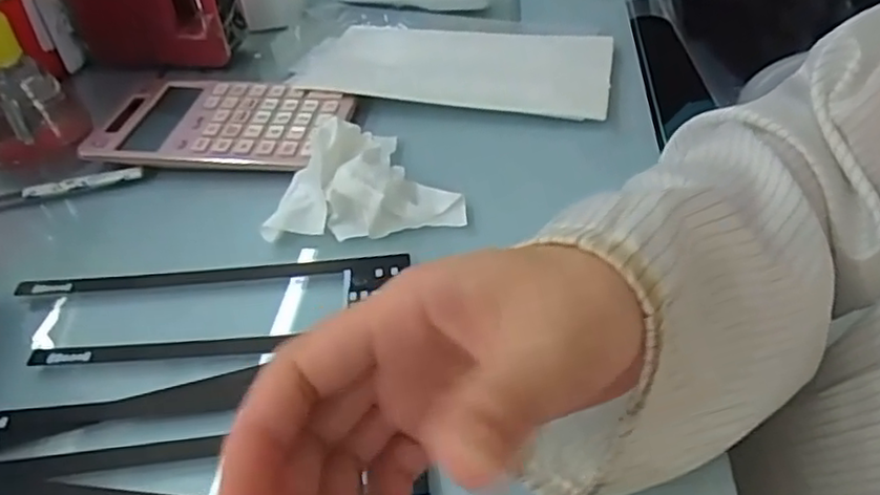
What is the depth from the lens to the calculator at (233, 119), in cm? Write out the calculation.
Edges: (79, 157), (355, 98)
Actual span across the view ~ 20.6 cm
Span in the image = sqrt((355 - 79)**2 + (157 - 98)**2) = 282 px
Focal length ~ 690 px
Depth = focal length * actual span / span in the image = 690 * 20.6 / 282 = 50.4 cm
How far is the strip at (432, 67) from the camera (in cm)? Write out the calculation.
Edges: (298, 67), (611, 81)
Actual span across the view ~ 25.4 cm
Span in the image = sqrt((611 - 298)**2 + (81 - 67)**2) = 313 px
Depth = focal length * actual span / span in the image = 690 * 25.4 / 313 = 56.0 cm
